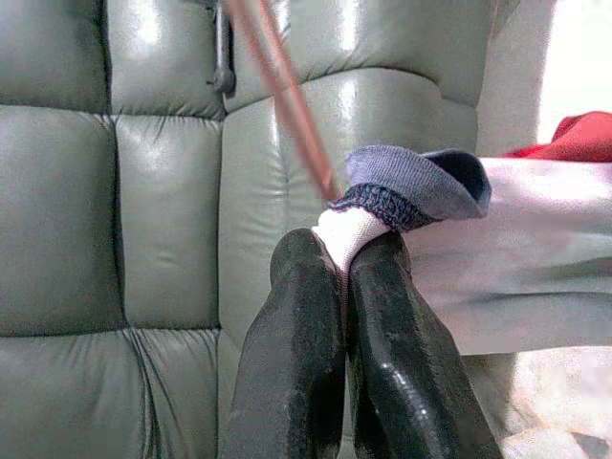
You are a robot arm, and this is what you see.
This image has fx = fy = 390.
Which one is farther, camera-wise: the surface at 543,73 or the surface at 119,161? surface at 119,161
I want the depth gap: how far behind the surface at 368,231 is the surface at 188,47? Measure in millimeters. A rough figure will do. 783
Estimate depth: the surface at 159,262. Measure in millimeters. A rough figure will do. 898
I need the actual distance from the surface at 119,161 to the surface at 368,231, not the on-screen one. Measure in millimeters. A rough figure will do. 960
what is distance of the surface at 333,225 to the camera
Measure in millimeters. A rough figure will do. 82
Estimate how far from the lens the surface at 517,55 is. Measure in millimeters. A rough figure will do. 753
Can you measure the surface at 543,73 to the surface at 159,262? Measure in millimeters. A rough figure will do. 901
